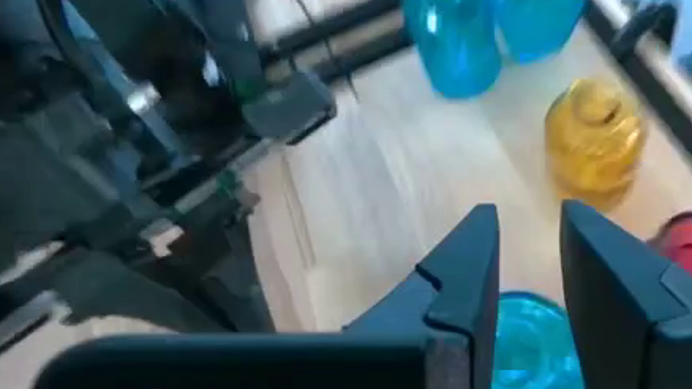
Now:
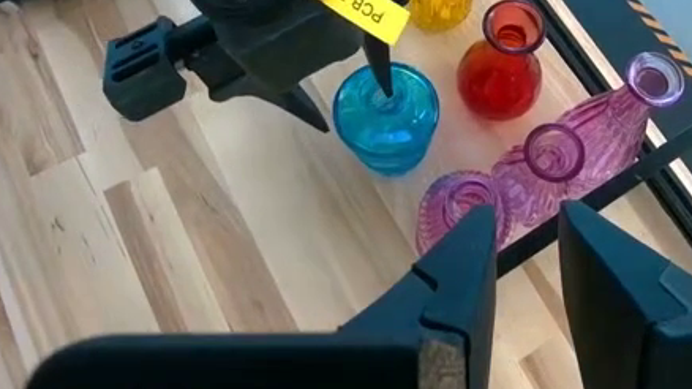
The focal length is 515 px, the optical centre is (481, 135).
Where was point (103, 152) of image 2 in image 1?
hidden
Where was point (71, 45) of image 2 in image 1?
hidden
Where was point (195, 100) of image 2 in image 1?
[309, 275]
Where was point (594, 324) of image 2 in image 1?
on the gripper
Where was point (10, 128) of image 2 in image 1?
hidden
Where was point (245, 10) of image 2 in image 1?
moved
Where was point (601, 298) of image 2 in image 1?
on the gripper
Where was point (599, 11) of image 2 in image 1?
out of view
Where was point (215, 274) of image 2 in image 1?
out of view
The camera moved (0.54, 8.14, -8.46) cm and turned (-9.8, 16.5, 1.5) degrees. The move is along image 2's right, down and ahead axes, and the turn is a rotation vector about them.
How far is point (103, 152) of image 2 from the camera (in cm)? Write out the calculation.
In image 1: hidden, so can't triangulate
Depth ≈ 42.8 cm
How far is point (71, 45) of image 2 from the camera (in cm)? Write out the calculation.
In image 1: hidden, so can't triangulate
Depth ≈ 45.8 cm
